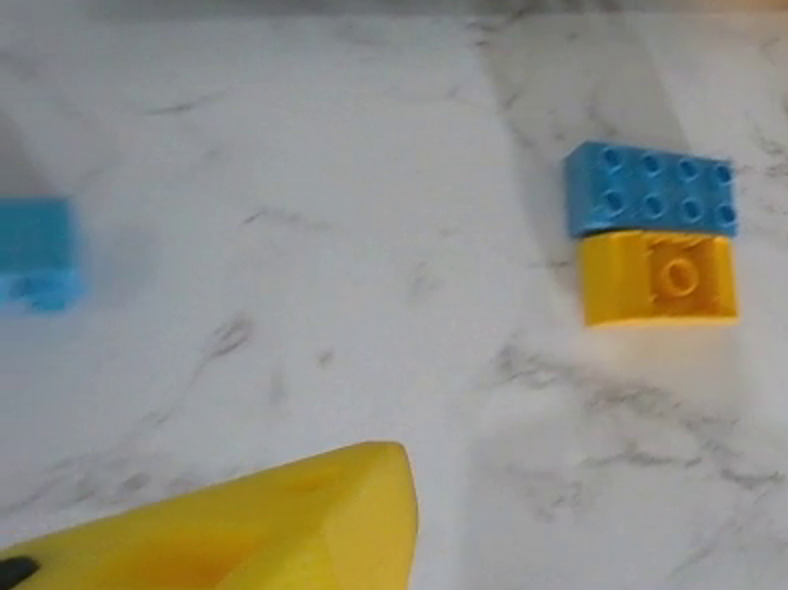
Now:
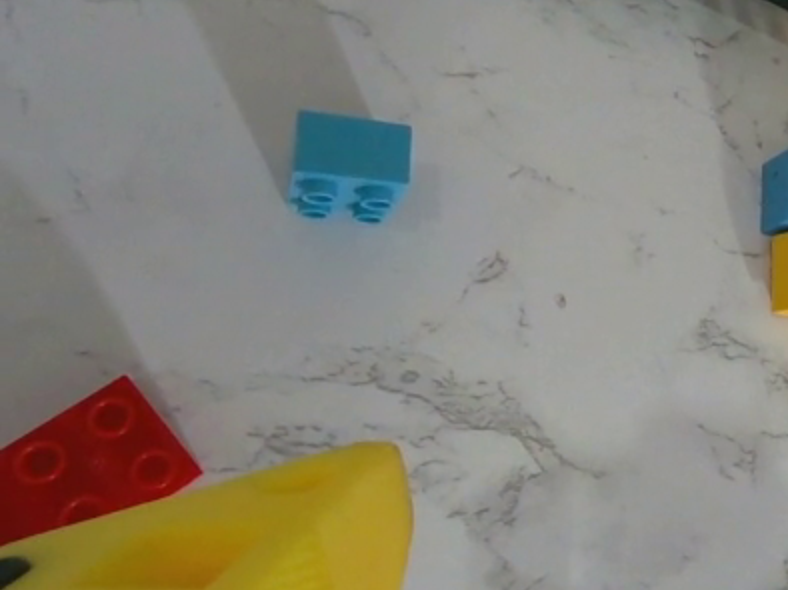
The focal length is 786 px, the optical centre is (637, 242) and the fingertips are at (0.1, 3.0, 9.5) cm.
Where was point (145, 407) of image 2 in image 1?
out of view
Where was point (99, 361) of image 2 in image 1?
out of view
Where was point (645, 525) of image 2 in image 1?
out of view
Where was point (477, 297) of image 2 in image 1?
[214, 372]
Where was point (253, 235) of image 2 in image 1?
out of view
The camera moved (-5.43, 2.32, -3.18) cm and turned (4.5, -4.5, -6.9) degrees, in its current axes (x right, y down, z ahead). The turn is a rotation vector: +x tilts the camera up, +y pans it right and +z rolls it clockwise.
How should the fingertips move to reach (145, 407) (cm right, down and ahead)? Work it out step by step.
In image 1: out of view, so can't triangulate
Depth ≈ 19.4 cm
Right of the camera ≈ -12.3 cm
Down from the camera ≈ 4.1 cm
Offset = (right, down, depth) − fingertips = (-12.3, 4.1, 19.4) − (0.1, 3.0, 9.5) = (-12.4, 1.1, 9.9) cm
Would closing now pinch that exact spot? no
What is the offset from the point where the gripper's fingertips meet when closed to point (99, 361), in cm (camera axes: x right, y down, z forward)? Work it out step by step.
In image 1: out of view, so can't triangulate
Depth ≈ 20.8 cm
Right of the camera ≈ -14.4 cm
Down from the camera ≈ 3.2 cm
Offset = (right, down, depth) − fingertips = (-14.4, 3.2, 20.8) − (0.1, 3.0, 9.5) = (-14.5, 0.2, 11.3) cm
Would closing now pinch that exact spot? no
